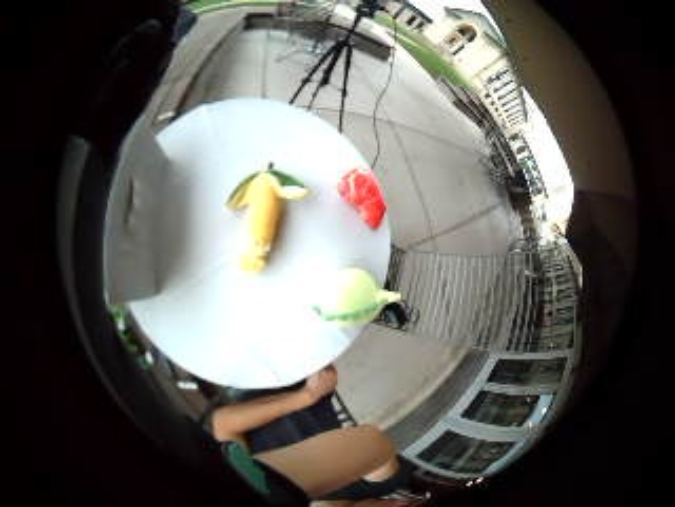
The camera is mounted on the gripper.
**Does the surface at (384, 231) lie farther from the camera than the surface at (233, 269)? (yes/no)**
yes

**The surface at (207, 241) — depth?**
Close to 290 mm.

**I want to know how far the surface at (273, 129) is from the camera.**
Roughly 334 mm.

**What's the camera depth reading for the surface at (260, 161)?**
The depth is 328 mm.

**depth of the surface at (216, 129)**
I'd say 279 mm.

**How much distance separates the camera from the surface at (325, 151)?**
The camera is 382 mm from the surface at (325, 151).

